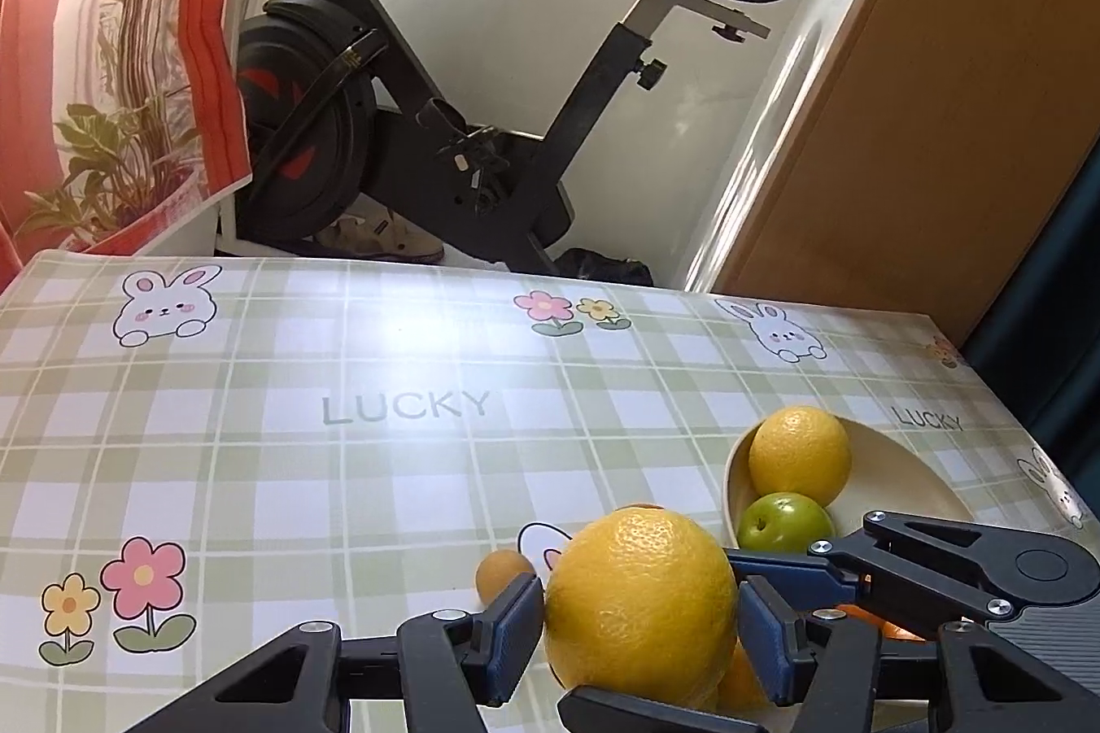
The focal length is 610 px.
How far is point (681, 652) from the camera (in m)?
0.136
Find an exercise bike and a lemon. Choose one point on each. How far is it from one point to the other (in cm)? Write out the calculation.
Exercise bike: at (486, 189), depth ~ 94.9 cm
Lemon: at (802, 442), depth ~ 30.2 cm
Gap across the image ~ 54.9 cm
Depth gap = 94.9 - 30.2 = 64.7 cm
Straight-line distance = sqrt(gap across the image**2 + depth gap**2) = sqrt(54.9**2 + 64.7**2) = 84.9 cm
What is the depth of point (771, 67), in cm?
97.0
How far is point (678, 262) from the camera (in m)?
1.337
